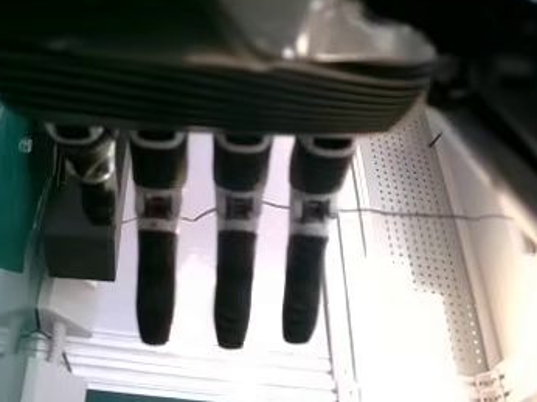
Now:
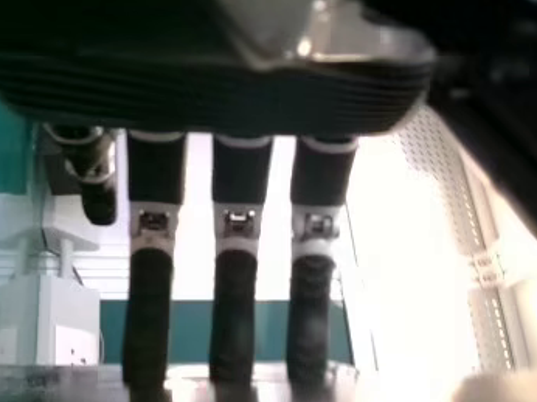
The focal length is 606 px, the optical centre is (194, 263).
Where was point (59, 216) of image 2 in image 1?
[55, 298]
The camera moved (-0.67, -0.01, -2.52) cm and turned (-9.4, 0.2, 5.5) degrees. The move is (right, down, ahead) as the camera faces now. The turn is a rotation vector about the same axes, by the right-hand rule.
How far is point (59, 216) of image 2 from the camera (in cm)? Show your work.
Same point in image 1: (55, 298)
Lens distortion: small
Corrected for the turn = (55, 298) rotated by (9.4, -0.2, -5.5) degrees = (52, 212)
Parallax in x = 52 − 59 = -7 px, too small to triangulate
Depth ≈ 82.3 cm
